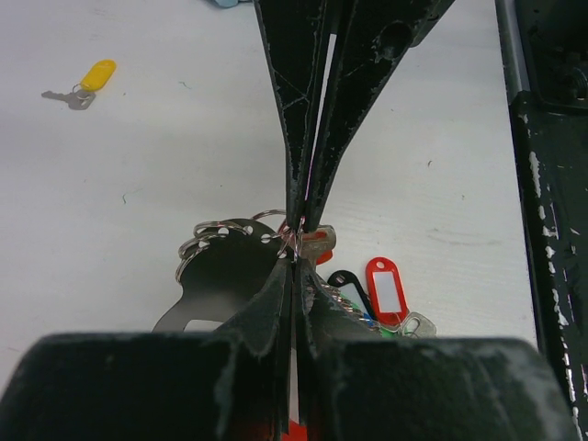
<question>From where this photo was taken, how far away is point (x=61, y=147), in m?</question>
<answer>About 0.310 meters.</answer>
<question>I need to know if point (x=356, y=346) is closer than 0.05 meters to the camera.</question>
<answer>Yes.</answer>
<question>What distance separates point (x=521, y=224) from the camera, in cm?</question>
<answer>About 26.9 centimeters.</answer>
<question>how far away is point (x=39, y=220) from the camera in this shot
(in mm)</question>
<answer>About 273 millimeters.</answer>
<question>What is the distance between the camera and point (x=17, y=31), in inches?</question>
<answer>About 15.6 inches.</answer>
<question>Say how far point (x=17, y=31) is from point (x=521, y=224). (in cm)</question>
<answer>About 54.3 centimeters.</answer>
